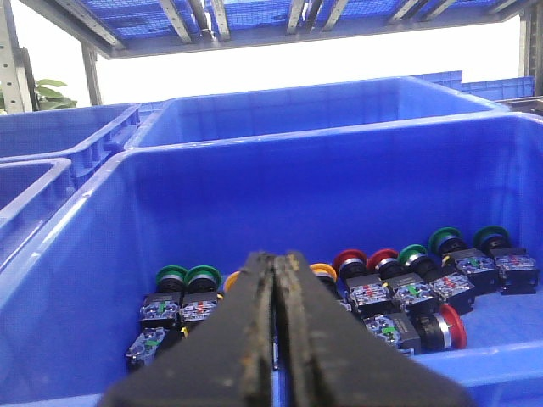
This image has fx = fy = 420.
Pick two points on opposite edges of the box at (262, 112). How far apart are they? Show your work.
Physical size ~ 44.4 cm
Edges: (141, 124), (462, 94)
Size in the image = sqrt((462 - 141)**2 + (124 - 94)**2) = 322 px
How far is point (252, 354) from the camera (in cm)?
6.4
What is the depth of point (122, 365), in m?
0.339
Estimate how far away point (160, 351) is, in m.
0.337
